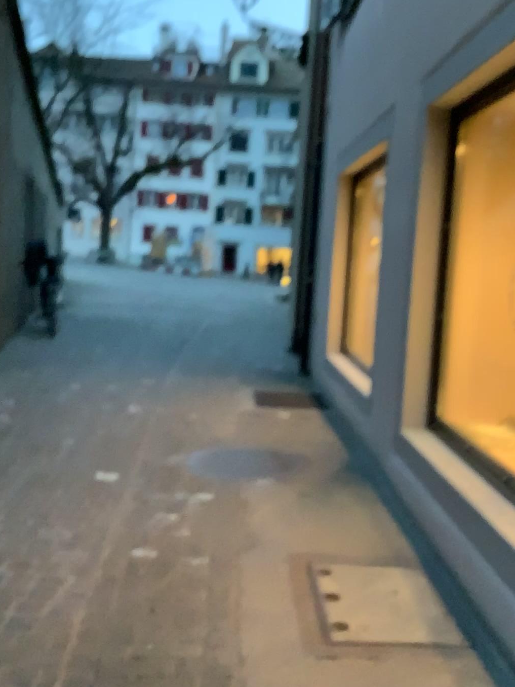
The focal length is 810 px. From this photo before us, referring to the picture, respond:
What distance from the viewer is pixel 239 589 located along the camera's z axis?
3.10 metres

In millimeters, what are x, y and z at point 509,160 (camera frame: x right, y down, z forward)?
(1293, -940, 4103)

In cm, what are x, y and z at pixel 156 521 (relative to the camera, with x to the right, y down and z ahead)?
(-47, 82, 383)

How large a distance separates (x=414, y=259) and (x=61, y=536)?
7.26ft

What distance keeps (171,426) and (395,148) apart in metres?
2.13

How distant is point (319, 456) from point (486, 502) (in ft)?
6.09

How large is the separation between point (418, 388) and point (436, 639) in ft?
5.65

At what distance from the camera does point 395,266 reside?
448 cm

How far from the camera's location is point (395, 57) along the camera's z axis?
472cm

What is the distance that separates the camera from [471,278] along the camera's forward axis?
4.24m

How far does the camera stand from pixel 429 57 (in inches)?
154

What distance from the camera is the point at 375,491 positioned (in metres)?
4.40

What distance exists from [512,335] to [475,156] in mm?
952

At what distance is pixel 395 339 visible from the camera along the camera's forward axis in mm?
4412

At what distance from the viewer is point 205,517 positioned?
392 cm

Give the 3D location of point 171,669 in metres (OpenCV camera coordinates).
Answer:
(-0.26, 0.99, 2.53)

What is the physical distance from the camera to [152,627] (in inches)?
110
